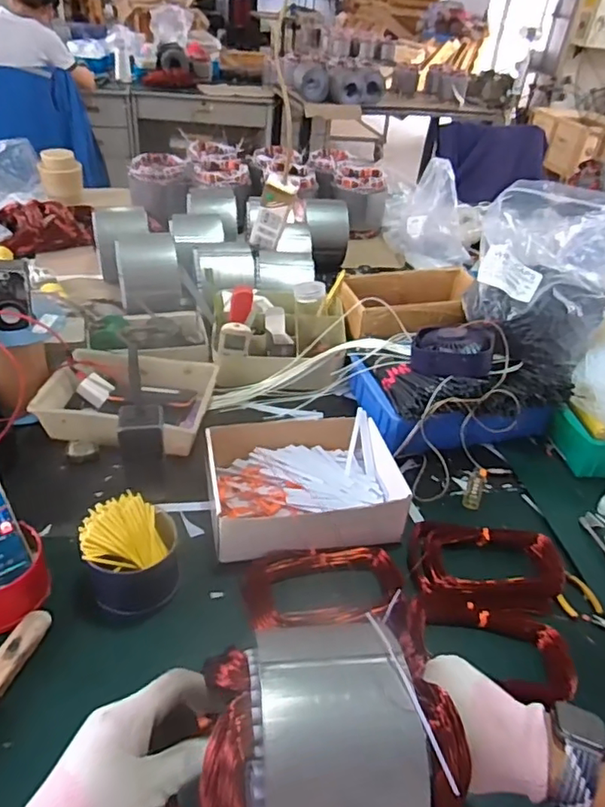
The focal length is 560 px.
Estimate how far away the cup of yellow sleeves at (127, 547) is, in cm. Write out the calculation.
Edge pixels: (129, 490), (130, 619)
Real span ≈ 14.3 cm
Span in pixels = √((130 − 129)² + (619 − 490)²) = 129 px
Depth = focal length × real span / span in pixels = 560 × 14.3 / 129 = 62.1 cm
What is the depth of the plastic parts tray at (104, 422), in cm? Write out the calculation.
Edge pixels: (27, 405), (203, 419)
Real span ≈ 27.4 cm
Span in pixels = √((203 − 27)² + (419 − 405)²) = 177 px
Depth = focal length × real span / span in pixels = 560 × 27.4 / 177 = 86.7 cm
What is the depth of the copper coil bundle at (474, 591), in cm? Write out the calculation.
Edge pixels: (407, 561), (566, 576)
Real span ≈ 19.7 cm
Span in pixels = √((566 − 407)² + (576 − 561)²) = 160 px
Depth = focal length × real span / span in pixels = 560 × 19.7 / 160 = 69.0 cm
